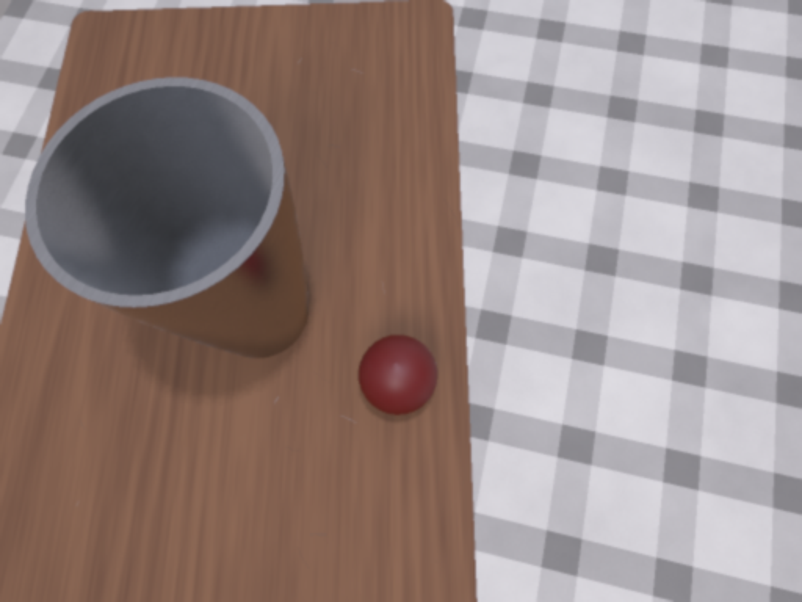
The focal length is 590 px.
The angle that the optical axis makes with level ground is 70°.
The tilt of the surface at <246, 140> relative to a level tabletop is 85°.
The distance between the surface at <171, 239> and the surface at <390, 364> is 11.9 cm.
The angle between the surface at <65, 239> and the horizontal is 86°.
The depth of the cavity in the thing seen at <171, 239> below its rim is 13.5 cm.
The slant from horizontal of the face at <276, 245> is 85°.
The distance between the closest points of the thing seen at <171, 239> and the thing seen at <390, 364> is 3.7 cm.
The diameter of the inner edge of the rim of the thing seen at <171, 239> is 8.0 cm.
